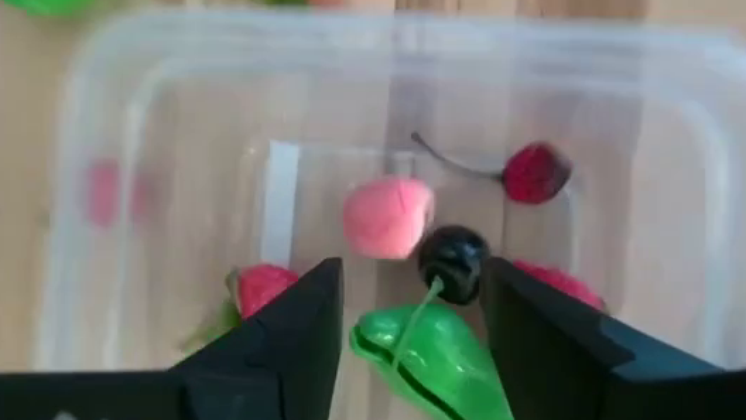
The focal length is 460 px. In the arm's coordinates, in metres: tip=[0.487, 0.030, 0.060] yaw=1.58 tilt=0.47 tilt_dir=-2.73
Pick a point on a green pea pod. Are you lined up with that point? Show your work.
Green pea pod: at (445, 379)
Where the gripper would land: (430, 262)
Gap right in the picture ≈ 0.005 m
Gap up in the picture ≈ -0.034 m
Picture right, in the arm's axes = (cos(yaw), sin(yaw)) = (cos(1.58), sin(1.58)) = (-0.009, 1.000)
Picture up, in the arm's axes = (-sin(yaw), cos(yaw)) = (-1.000, -0.009)
Move = gap right × picture right + gap up × picture up = 0.005 × (-0.009, 1.000) + (-0.034) × (-1.000, -0.009) = (0.034, 0.005) m
New position = tip + move = (0.487, 0.030) + (0.034, 0.005) = (0.521, 0.035) m
Distance to move = √(0.034² + 0.005²) = 0.034 m
Lined up (within 0.02 m)? 0.034 ≥ 0.02, so no
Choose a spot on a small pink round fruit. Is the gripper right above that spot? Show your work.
Small pink round fruit: at (389, 205)
Where the gripper would land: (430, 262)
Gap right in the picture ≈ -0.013 m
Gap up in the picture ≈ 0.018 m
Picture right, in the arm's axes = (cos(yaw), sin(yaw)) = (cos(1.58), sin(1.58)) = (-0.009, 1.000)
Picture up, in the arm's axes = (-sin(yaw), cos(yaw)) = (-1.000, -0.009)
Move = gap right × picture right + gap up × picture up = -0.013 × (-0.009, 1.000) + 0.018 × (-1.000, -0.009) = (-0.018, -0.013) m
New position = tip + move = (0.487, 0.030) + (-0.018, -0.013) = (0.469, 0.017) m
Distance to move = √((-0.018)² + (-0.013)²) = 0.022 m
Lined up (within 0.02 m)? 0.022 ≥ 0.02, so no
